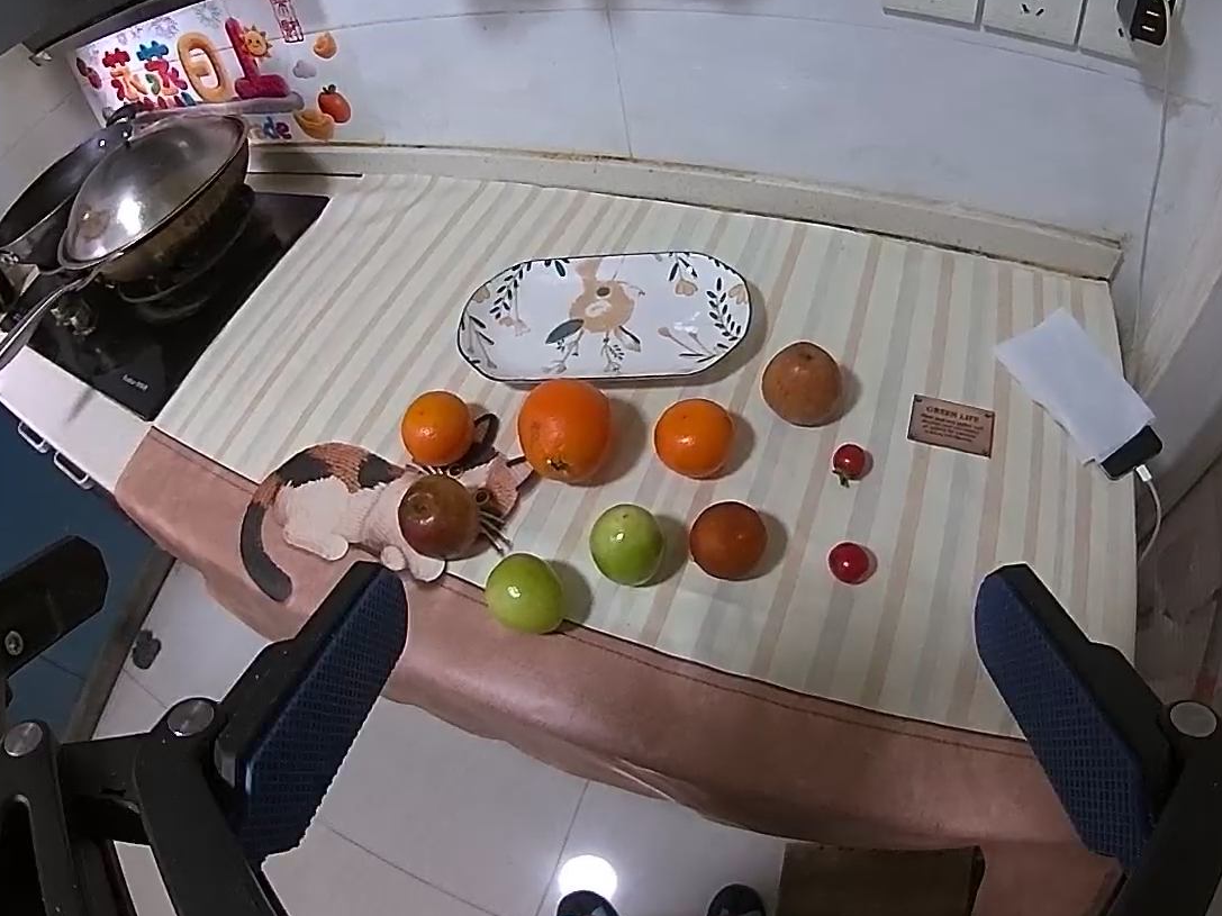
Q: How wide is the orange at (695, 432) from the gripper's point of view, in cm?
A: 6 centimeters
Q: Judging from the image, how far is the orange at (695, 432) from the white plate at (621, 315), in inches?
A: 7 inches
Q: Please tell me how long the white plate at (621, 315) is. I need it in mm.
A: 278 millimeters
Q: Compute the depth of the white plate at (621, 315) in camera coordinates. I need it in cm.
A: 66 centimeters
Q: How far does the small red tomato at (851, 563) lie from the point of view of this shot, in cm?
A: 48 centimeters
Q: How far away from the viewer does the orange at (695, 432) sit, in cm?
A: 53 centimeters
